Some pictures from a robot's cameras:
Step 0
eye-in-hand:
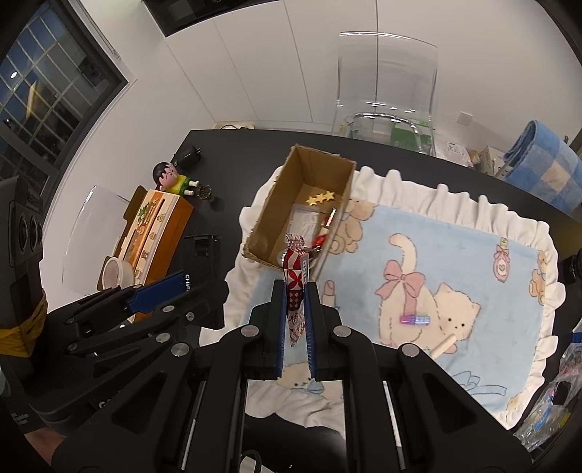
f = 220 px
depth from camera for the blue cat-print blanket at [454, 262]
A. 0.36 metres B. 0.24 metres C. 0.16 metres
A.
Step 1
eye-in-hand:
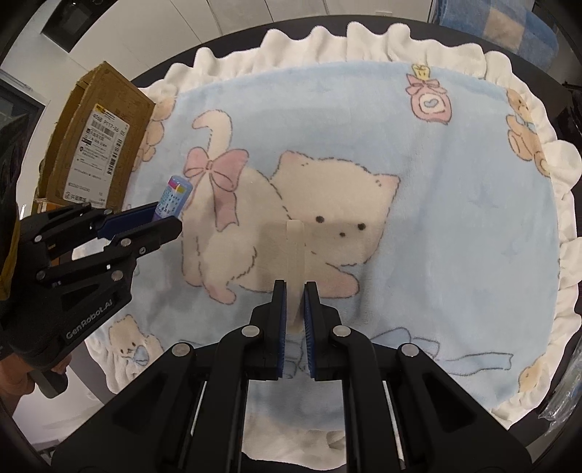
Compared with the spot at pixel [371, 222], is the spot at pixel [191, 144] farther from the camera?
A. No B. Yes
B.
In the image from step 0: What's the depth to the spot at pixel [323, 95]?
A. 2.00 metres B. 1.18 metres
B.
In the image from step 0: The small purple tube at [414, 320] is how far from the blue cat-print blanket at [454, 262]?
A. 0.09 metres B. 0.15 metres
B.
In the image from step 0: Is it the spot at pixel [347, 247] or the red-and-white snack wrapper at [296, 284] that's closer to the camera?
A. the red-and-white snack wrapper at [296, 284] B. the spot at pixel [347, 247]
A.
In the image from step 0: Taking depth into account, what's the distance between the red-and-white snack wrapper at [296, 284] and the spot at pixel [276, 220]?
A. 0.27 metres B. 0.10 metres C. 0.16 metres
A.
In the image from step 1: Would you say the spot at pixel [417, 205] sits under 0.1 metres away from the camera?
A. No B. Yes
A.
